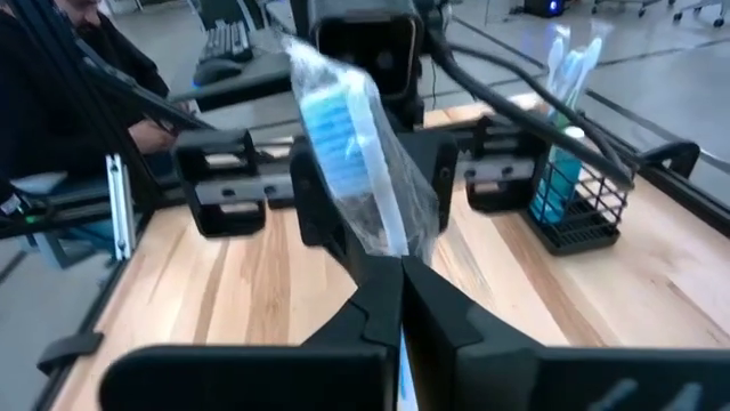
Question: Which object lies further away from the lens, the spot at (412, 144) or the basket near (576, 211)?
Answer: The basket near (576, 211)

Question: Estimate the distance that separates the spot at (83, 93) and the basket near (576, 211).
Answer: 0.651 meters

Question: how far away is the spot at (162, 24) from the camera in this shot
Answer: 4.961 meters

